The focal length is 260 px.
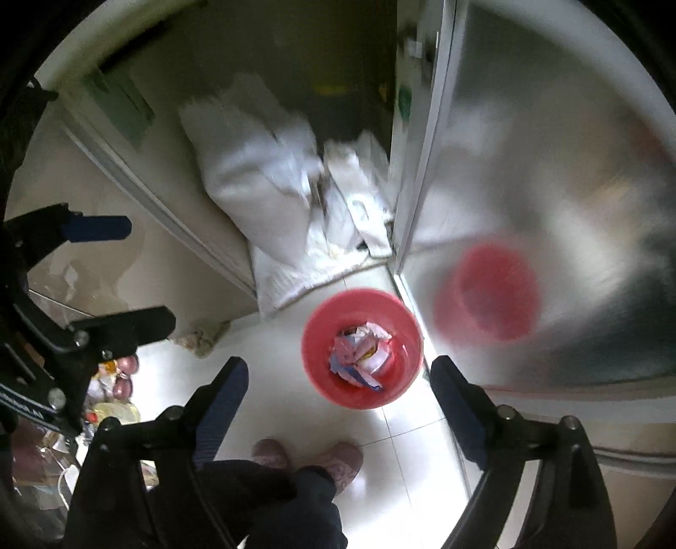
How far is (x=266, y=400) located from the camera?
61.8cm

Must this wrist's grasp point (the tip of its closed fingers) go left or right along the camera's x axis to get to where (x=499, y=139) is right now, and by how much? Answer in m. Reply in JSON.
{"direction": "right", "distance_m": 0.114}

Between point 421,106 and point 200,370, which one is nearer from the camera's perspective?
point 421,106

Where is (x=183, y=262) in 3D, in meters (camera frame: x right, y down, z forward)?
(-0.257, -0.045, 0.361)

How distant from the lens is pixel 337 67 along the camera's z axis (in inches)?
11.55

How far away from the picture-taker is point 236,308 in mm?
616

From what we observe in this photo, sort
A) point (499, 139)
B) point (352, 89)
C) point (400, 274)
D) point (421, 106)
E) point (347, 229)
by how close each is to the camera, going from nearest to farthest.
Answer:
1. point (499, 139)
2. point (421, 106)
3. point (352, 89)
4. point (347, 229)
5. point (400, 274)

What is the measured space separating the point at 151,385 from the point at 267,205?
29.44 inches

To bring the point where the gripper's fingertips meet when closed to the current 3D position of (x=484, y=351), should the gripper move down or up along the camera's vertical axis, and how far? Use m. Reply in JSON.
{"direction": "down", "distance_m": 0.043}

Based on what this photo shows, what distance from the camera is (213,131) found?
0.919ft

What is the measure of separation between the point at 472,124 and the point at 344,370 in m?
0.536

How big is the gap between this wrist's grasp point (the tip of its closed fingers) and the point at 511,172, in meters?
0.174

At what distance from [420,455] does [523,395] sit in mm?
444

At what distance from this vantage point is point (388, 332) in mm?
589

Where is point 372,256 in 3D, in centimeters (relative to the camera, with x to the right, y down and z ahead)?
(7.3, -8.0, 60.5)

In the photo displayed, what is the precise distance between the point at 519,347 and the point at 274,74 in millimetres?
479

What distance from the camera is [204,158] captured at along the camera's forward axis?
304 mm

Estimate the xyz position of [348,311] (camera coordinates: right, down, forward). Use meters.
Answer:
(0.016, 0.045, 0.536)

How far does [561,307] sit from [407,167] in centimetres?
27.5

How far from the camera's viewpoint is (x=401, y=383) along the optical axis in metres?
0.459

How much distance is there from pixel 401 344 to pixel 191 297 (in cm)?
46.5

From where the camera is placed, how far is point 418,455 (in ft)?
1.740

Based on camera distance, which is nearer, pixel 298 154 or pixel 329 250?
pixel 298 154

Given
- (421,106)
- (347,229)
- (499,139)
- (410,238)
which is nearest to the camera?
(499,139)

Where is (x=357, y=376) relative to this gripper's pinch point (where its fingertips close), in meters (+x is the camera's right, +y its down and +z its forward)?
(0.037, 0.162, 0.436)

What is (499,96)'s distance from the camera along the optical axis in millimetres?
111

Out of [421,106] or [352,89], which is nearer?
[421,106]
